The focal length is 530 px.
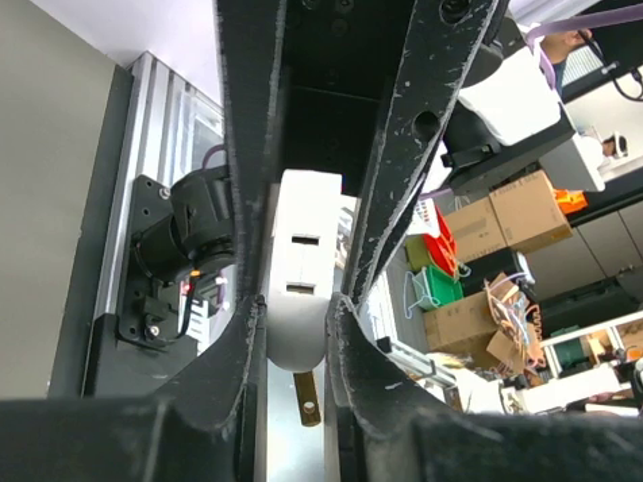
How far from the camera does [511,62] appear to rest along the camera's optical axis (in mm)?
349

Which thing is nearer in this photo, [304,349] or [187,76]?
[304,349]

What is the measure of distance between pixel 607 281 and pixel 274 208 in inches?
199.07

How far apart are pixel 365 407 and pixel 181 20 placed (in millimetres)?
711

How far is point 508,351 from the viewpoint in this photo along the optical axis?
121.57 inches

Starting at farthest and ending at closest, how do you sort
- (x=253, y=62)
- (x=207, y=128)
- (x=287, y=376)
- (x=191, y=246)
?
(x=207, y=128) > (x=287, y=376) > (x=191, y=246) > (x=253, y=62)

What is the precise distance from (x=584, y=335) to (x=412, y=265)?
3.840 ft

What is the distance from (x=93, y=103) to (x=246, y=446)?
0.59m

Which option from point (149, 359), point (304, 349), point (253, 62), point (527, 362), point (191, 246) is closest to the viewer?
point (304, 349)

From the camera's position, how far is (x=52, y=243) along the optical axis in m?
0.47

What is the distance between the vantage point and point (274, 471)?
1.920 feet

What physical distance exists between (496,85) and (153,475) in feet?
1.23

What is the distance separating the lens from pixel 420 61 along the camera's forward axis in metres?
0.15

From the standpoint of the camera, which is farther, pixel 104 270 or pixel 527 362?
pixel 527 362

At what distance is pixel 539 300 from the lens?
479.8cm

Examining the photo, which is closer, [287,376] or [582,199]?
[287,376]

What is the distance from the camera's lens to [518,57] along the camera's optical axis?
344 millimetres

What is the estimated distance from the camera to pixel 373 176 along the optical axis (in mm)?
161

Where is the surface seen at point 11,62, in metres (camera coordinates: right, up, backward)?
(-0.312, 0.179, -0.509)

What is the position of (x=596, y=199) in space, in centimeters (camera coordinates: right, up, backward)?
(217.5, 33.3, -427.6)

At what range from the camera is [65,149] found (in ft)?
1.72

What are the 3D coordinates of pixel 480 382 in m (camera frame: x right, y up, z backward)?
(0.315, -0.282, -1.067)

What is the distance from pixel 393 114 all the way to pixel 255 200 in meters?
0.05
